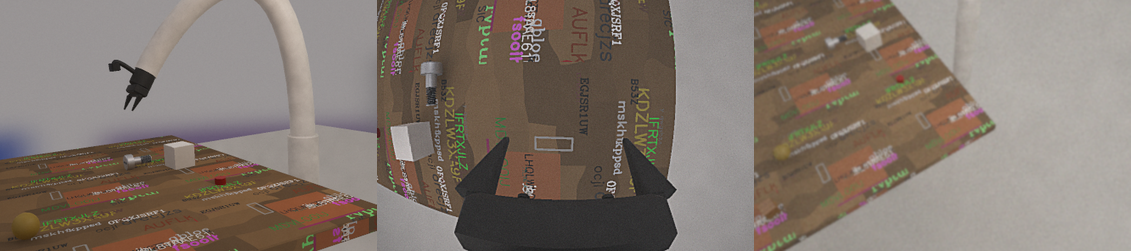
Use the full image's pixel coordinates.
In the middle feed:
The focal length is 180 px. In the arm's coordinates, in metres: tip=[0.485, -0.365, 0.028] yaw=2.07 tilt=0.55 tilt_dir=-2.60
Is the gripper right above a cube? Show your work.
Cube: at (412, 141)
Going straight down, the gripper lands at: (569, 118)
Gap right in the image ≈ -0.236 m
Gap up in the image ≈ -0.034 m
Image right, in the arm's axes = (cos(yaw), sin(yaw)) = (cos(2.07), sin(2.07)) = (-0.479, 0.878)
Image up, in the arm's axes = (-sin(yaw), cos(yaw)) = (-0.878, -0.479)
Move = gap right * image right + gap up * image up = -0.236 * (-0.479, 0.878) + (-0.034) * (-0.878, -0.479) = (0.143, -0.191) m
Goal = tip + move = (0.485, -0.365) + (0.143, -0.191) = (0.628, -0.556) m
Distance to move = sqrt(0.143^2 + (-0.191)^2) = 0.239 m
Lined up (within 0.02 m)? 0.239 >= 0.02, so no
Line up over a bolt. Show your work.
Bolt: at (431, 79)
Going straight down, the gripper lands at: (569, 118)
Gap right in the image ≈ -0.208 m
Gap up in the image ≈ 0.058 m
Image right, in the arm's axes = (cos(yaw), sin(yaw)) = (cos(2.07), sin(2.07)) = (-0.479, 0.878)
Image up, in the arm's axes = (-sin(yaw), cos(yaw)) = (-0.878, -0.479)
Move = gap right * image right + gap up * image up = -0.208 * (-0.479, 0.878) + 0.058 * (-0.878, -0.479) = (0.049, -0.210) m
Goal = tip + move = (0.485, -0.365) + (0.049, -0.210) = (0.534, -0.575) m
Distance to move = sqrt(0.049^2 + (-0.210)^2) = 0.216 m
Lined up before moving (within 0.02 m)? 0.216 >= 0.02, so no
